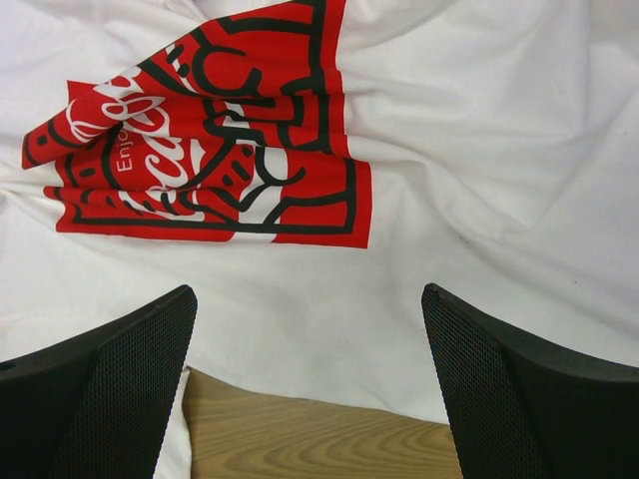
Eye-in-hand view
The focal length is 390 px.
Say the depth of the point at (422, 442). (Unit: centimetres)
Estimated at 26.1 centimetres.

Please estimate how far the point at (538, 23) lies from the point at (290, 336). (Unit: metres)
Around 0.249 metres, point to point.

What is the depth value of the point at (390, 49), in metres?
Maybe 0.245 metres.

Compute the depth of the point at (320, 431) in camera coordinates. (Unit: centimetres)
Estimated at 28.0 centimetres.

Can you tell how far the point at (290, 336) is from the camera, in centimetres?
27.7 centimetres, roughly.

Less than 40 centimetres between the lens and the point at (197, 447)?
yep

